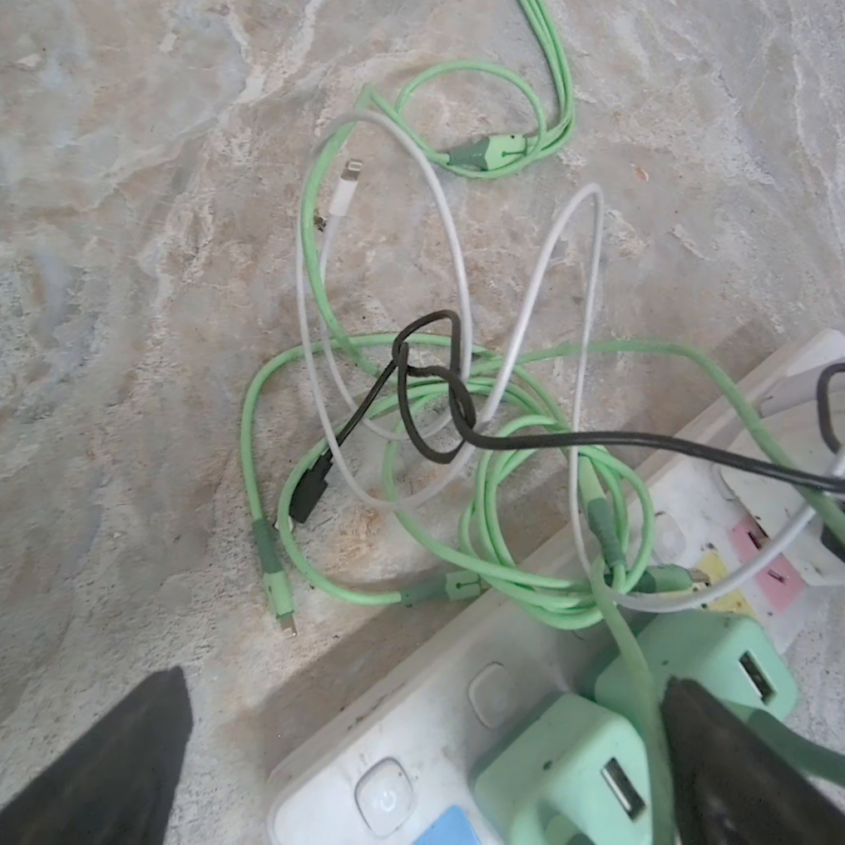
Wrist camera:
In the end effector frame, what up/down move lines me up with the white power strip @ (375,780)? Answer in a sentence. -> According to the wrist camera, the white power strip @ (375,780) sits relative to the claw's center line at 8.4 cm down.
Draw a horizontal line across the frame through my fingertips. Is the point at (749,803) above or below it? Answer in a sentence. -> The point at (749,803) appears below the fingertips in the frame.
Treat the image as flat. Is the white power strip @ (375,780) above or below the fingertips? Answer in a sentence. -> The white power strip @ (375,780) appears below the fingertips in the image.
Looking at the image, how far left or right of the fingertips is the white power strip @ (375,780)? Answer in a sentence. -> The lateral move that lines the hand up with the white power strip @ (375,780) is 1.3 cm to the left.
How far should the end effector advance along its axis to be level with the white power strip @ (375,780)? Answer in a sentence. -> Only counting the approach direction, the white power strip @ (375,780) is forward of the fingertip plane by 3.5 cm.
